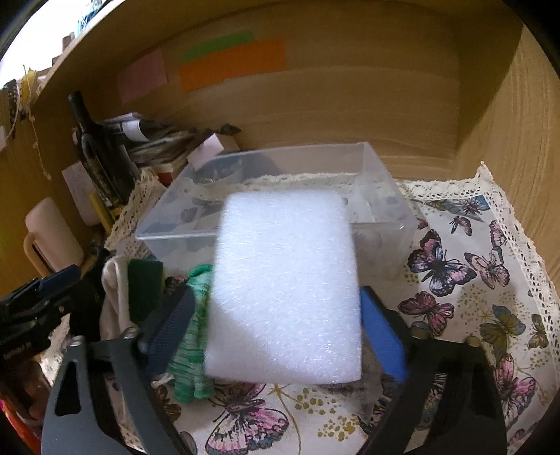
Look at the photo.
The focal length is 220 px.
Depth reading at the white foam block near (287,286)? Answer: about 4.0 inches
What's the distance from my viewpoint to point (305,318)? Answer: about 3.7 inches
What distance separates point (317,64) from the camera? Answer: about 10.5 inches
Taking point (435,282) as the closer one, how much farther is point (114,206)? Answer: about 4.9 inches
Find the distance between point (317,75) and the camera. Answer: about 11.0 inches
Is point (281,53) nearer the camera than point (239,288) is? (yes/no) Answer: no
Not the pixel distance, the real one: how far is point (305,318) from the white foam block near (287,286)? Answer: about 0.7 inches
